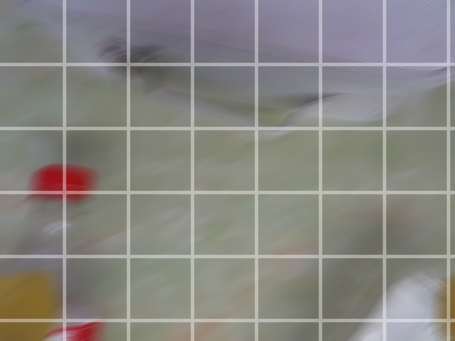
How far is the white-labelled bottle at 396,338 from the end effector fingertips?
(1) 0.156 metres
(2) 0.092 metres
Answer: 1
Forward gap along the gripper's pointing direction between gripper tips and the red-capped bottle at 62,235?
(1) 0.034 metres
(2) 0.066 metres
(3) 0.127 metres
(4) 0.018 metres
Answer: 3
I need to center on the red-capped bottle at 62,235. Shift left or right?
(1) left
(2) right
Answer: 1
